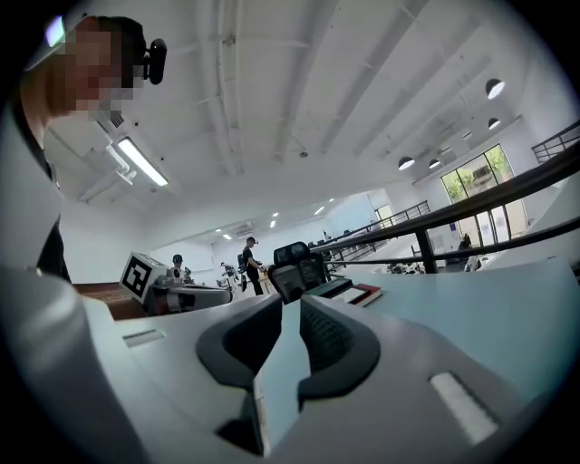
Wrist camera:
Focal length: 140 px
Q1. ok so the point at x=283, y=240 and the point at x=169, y=186, which one is further away from the camera in this shot
A1. point at x=283, y=240

Q2. For this image, determine the depth of the point at x=304, y=183. (in m) Number only.
A2. 3.66

Q3. Tell me the distance between the camera and the point at x=246, y=140. (in m) Number only.
A3. 2.56

Q4. How far is it from the point at x=283, y=240 over to the point at x=246, y=140 (m)? Number only.
A4. 3.63

Q5. Where along the depth axis is the point at x=319, y=145, counting from the camera (m)? Number only.
A5. 3.64

Q6. Please tell me the depth of the point at x=333, y=173 as seen from the camera. (in m) Number only.
A6. 3.95

